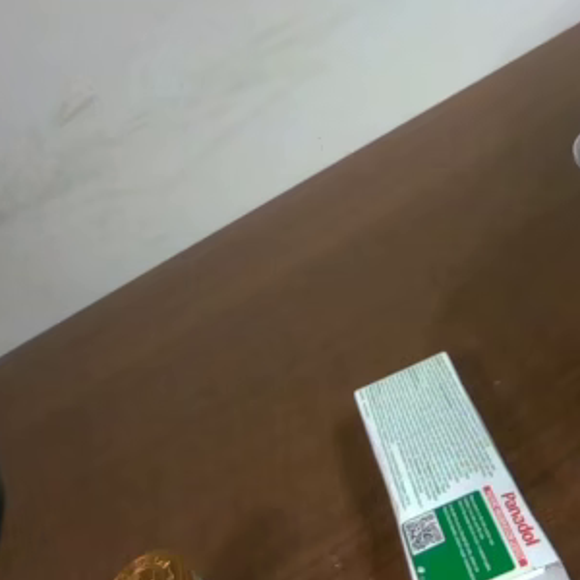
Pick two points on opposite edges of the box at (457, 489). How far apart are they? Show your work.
Actual span ≈ 4.7 cm
Endpoints: (397, 520), (502, 467)
Span in pixels = √((502 - 397)² + (520 - 467)²) = 118 px
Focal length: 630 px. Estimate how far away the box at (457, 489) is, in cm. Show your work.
Distance from the camera = focal length · actual span / span in pixels = 630 · 4.7 / 118 = 25.1 cm
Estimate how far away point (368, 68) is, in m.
0.611
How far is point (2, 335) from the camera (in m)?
0.624
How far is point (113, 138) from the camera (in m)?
0.579
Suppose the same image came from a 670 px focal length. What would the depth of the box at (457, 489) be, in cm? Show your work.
Distance from the camera = focal length · actual span / span in pixels = 670 · 4.7 / 118 = 26.7 cm
